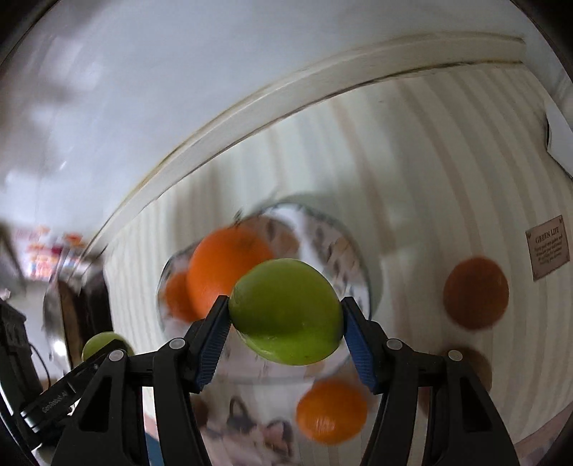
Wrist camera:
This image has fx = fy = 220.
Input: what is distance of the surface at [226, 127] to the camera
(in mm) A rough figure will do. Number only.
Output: 235
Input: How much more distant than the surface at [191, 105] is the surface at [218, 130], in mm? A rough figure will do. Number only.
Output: 39
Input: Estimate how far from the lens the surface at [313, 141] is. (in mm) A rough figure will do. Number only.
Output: 215
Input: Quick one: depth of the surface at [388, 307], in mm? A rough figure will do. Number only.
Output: 168
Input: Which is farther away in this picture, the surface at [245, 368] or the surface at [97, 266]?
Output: surface at [97, 266]
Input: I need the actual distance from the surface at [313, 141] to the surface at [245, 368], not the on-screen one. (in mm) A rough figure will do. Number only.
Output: 250
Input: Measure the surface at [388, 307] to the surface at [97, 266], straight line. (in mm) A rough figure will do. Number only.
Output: 758
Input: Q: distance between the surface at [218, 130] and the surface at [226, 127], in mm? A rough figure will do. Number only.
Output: 10
